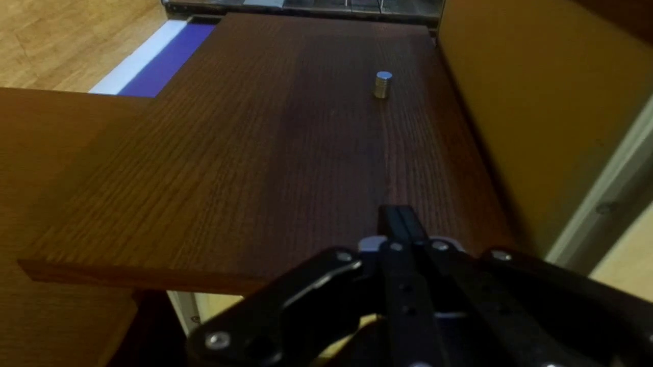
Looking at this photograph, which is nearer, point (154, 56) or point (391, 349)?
point (391, 349)

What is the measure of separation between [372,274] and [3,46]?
1209 millimetres

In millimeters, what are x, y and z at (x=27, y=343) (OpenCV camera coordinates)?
(-196, 103, 244)

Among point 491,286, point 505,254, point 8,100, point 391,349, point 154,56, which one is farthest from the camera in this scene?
point 154,56

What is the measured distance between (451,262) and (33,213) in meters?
0.367

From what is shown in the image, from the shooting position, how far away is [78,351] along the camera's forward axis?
24.3 cm

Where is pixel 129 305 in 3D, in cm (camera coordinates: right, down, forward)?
(-14.4, 8.7, 27.1)

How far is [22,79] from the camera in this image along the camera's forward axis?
98.6 cm

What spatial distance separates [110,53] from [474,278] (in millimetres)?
1585

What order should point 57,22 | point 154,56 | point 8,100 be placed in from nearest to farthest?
point 8,100
point 57,22
point 154,56

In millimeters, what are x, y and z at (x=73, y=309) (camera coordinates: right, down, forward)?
(-181, 88, 265)

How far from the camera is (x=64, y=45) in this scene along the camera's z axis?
1129 mm

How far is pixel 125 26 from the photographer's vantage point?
143.2cm

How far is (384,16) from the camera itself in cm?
175.8

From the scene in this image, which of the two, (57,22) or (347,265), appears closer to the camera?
(347,265)

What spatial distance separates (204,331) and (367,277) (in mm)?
54

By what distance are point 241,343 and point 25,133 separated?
474 mm

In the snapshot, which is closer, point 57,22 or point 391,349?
point 391,349

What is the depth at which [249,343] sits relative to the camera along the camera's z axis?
85 millimetres

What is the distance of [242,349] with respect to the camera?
84mm

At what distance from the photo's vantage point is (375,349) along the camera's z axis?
0.276 ft

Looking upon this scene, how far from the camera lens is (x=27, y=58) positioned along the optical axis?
0.997m

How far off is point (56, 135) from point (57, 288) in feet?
0.729
